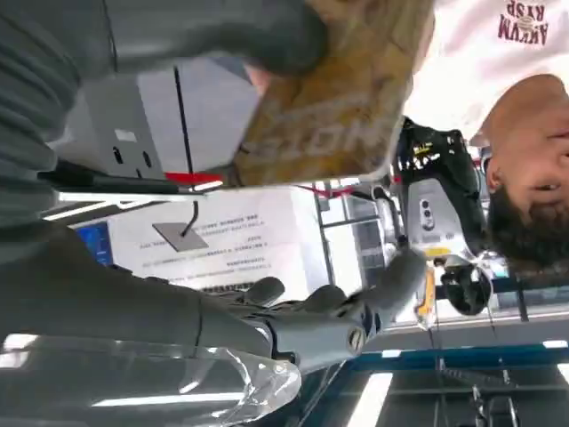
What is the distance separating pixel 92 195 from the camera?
36.00 inches

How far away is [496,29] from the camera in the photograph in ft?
1.865

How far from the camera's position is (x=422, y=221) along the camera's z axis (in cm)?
166.8

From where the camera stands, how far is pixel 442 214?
5.235 feet

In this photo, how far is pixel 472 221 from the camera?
1.542 m

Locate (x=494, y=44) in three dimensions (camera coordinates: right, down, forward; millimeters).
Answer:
(329, -264, 575)

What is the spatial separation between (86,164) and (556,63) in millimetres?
1033

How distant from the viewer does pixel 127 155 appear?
1.071 metres

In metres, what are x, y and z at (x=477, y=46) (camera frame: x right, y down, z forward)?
(0.303, -0.262, 0.579)

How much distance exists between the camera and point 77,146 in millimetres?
1031

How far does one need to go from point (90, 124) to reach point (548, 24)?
101.4 centimetres

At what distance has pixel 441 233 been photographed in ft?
5.250

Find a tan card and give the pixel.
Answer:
(335,89)
